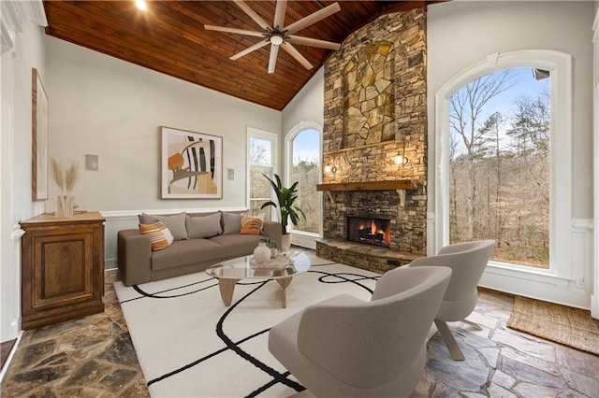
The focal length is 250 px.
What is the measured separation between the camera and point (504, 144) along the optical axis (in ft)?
11.3

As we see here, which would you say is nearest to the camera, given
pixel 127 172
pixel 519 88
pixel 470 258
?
pixel 470 258

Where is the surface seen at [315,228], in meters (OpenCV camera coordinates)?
(0.38, 0.68, 5.88)

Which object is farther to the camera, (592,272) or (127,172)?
(127,172)

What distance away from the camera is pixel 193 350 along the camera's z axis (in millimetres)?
1986

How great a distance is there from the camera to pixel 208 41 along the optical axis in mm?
4320

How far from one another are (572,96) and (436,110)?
143cm

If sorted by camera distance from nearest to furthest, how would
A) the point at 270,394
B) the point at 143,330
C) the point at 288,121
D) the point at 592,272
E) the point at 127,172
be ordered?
the point at 270,394, the point at 143,330, the point at 592,272, the point at 127,172, the point at 288,121

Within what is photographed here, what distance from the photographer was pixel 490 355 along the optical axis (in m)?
1.99

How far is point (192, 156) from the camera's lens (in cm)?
500

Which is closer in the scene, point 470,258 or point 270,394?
point 270,394

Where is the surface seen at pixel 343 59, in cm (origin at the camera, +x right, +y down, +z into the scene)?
(89, -287, 520)

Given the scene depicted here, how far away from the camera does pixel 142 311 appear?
2.62 meters

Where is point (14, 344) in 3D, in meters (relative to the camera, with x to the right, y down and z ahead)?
(-2.28, 1.17, 2.03)

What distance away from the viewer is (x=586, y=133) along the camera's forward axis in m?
2.78

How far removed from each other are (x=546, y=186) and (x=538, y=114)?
0.91 m

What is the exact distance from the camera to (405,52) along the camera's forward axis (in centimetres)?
420

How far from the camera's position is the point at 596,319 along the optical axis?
8.39 feet

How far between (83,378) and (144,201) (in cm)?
331

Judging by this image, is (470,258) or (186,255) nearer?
(470,258)

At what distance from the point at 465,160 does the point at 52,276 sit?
16.9ft

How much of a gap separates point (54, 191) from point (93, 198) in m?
0.45

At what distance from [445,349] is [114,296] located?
3552 millimetres
